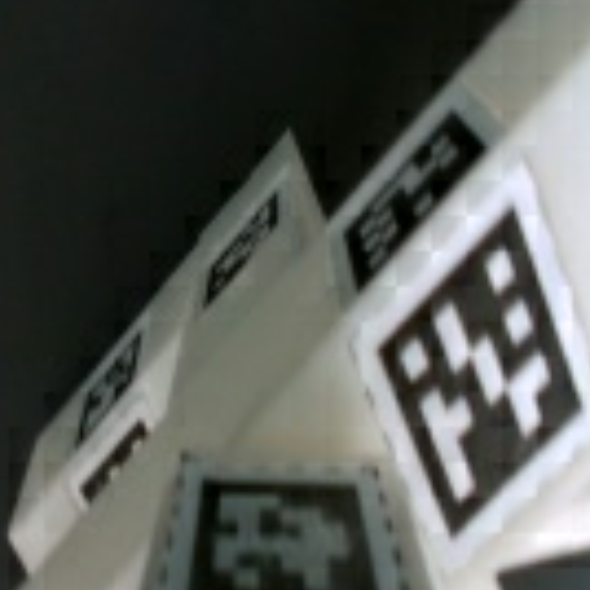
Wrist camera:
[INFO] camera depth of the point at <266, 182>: 17.6 cm
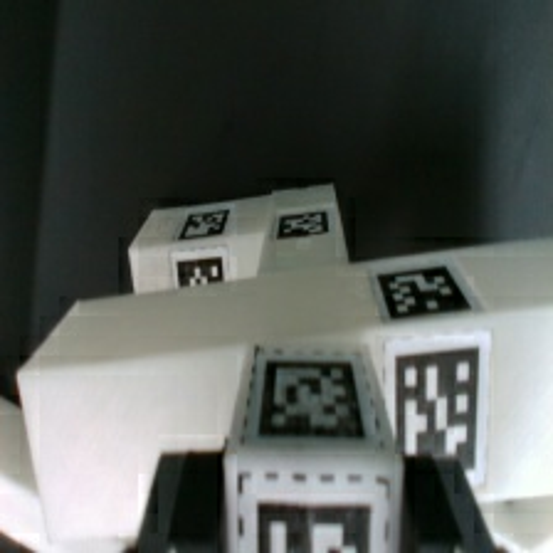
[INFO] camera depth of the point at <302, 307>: 10.9 cm
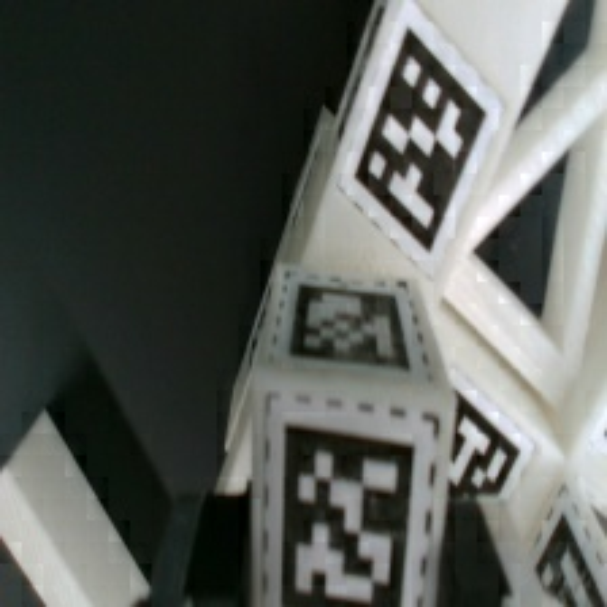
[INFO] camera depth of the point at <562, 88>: 9.9 cm
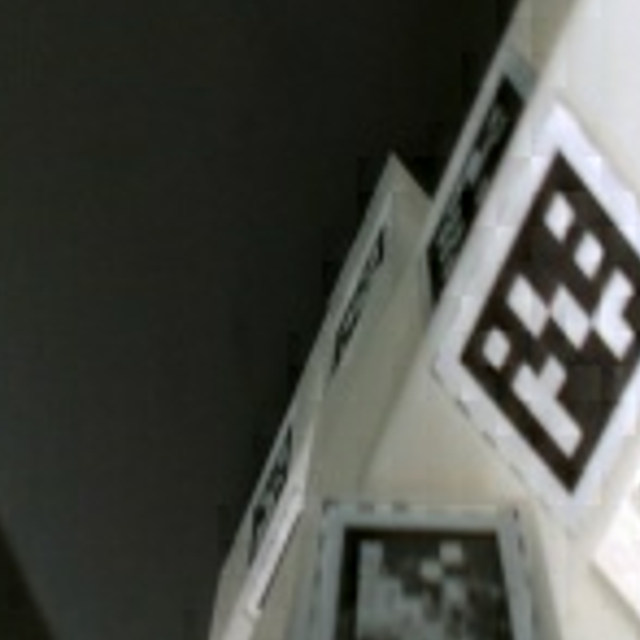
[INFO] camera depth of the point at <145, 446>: 21.1 cm
